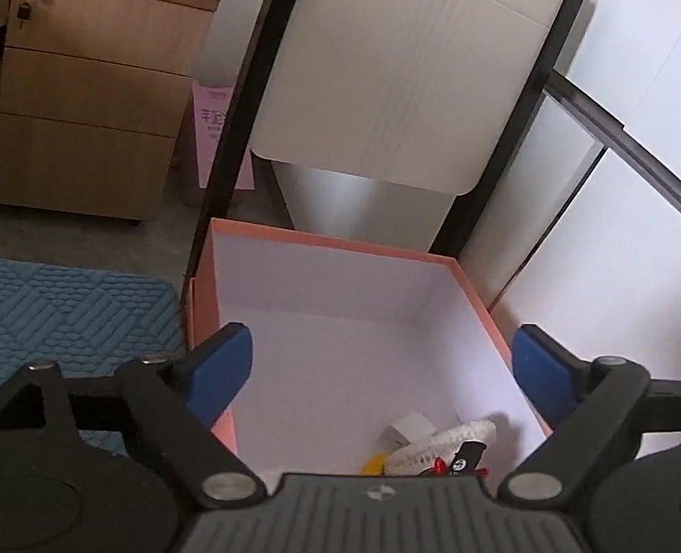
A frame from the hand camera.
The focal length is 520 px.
Q: What's the camera's distance to the surface at <219, 75>?
[1] 1391 millimetres
[2] 881 millimetres
A: 1
Q: In this picture, how far from the camera is the surface at <399, 418>?
[1] 1101 millimetres
[2] 565 millimetres
A: 2
Q: Give the depth of the surface at <75, 223> relative to the camera.
[1] 1121 millimetres
[2] 5208 millimetres
[3] 2416 millimetres
A: 1
